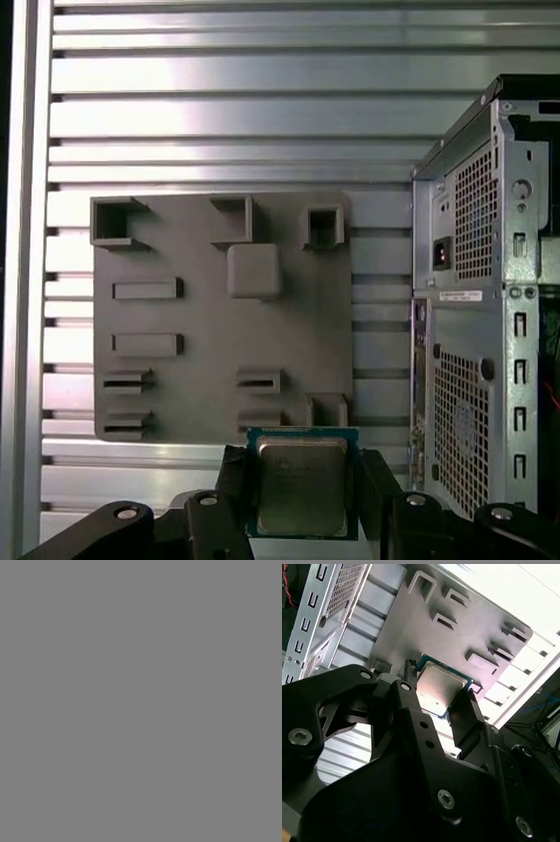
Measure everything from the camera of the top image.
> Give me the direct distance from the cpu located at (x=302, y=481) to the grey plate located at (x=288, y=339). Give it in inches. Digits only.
9.3
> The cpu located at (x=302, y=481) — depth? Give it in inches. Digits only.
5.9
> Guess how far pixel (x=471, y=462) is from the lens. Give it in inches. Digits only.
9.9
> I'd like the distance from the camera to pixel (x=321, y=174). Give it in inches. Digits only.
15.6
